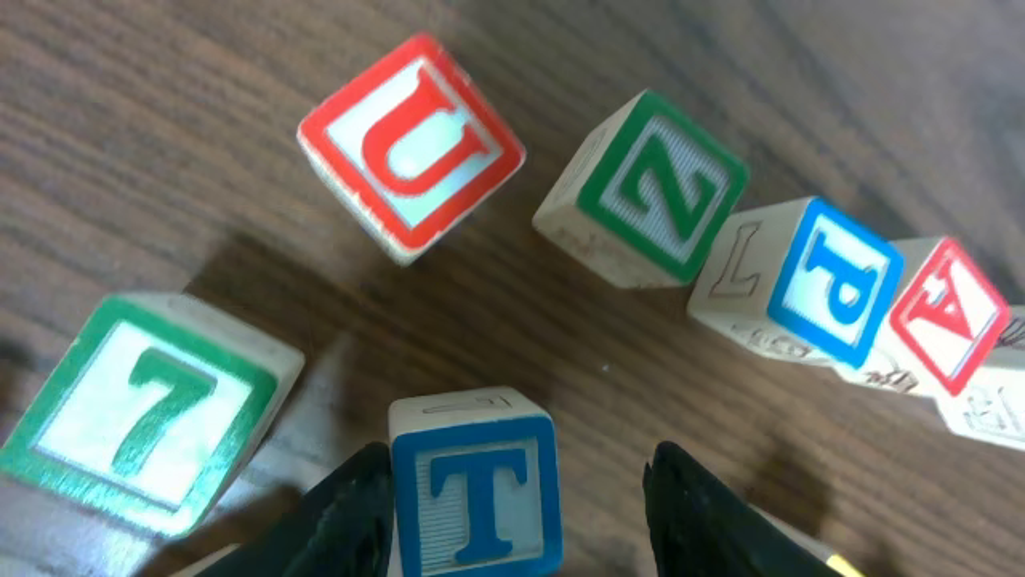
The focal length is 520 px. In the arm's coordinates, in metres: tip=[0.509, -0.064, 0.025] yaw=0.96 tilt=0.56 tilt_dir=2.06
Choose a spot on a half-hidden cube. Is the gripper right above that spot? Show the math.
Half-hidden cube: pixel (474, 462)
Spot straight below the gripper: (511, 473)
Offset right in the image ≈ -0.008 m
Offset up in the image ≈ 0.002 m
Image right, in the arm's axes = (cos(yaw), sin(yaw)) = (cos(0.96), sin(0.96)) = (0.574, 0.819)
Image up, in the arm's axes = (-sin(yaw), cos(yaw)) = (-0.819, 0.574)
Move = offset right * image right + offset up * image up = -0.008 * (0.574, 0.819) + 0.002 * (-0.819, 0.574) = (-0.006, -0.005) m
Goal = tip + move = (0.509, -0.064) + (-0.006, -0.005) = (0.503, -0.069) m
Length of the move = sqrt((-0.006)^2 + (-0.005)^2) = 0.008 m
Lined up (within 0.02 m)? 0.008 < 0.02, so yes
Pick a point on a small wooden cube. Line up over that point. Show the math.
Small wooden cube: pixel (140, 430)
Spot straight below the gripper: (511, 473)
Offset right in the image ≈ -0.060 m
Offset up in the image ≈ 0.011 m
Image right, in the arm's axes = (cos(yaw), sin(yaw)) = (cos(0.96), sin(0.96)) = (0.574, 0.819)
Image up, in the arm's axes = (-sin(yaw), cos(yaw)) = (-0.819, 0.574)
Move = offset right * image right + offset up * image up = -0.060 * (0.574, 0.819) + 0.011 * (-0.819, 0.574) = (-0.043, -0.043) m
Goal = tip + move = (0.509, -0.064) + (-0.043, -0.043) = (0.466, -0.107) m
Length of the move = sqrt((-0.043)^2 + (-0.043)^2) = 0.061 m
Already lined up (within 0.02 m)? 0.061 >= 0.02, so no
